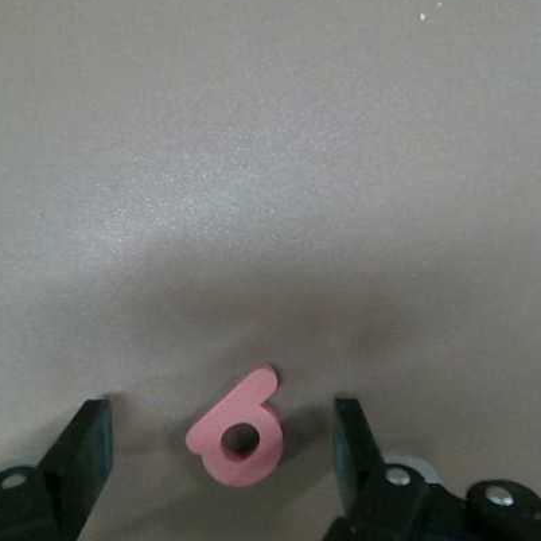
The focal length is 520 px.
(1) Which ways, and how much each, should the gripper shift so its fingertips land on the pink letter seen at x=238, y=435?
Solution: right: 0.2 inches, down: 0.0 inches, back: 0.3 inches
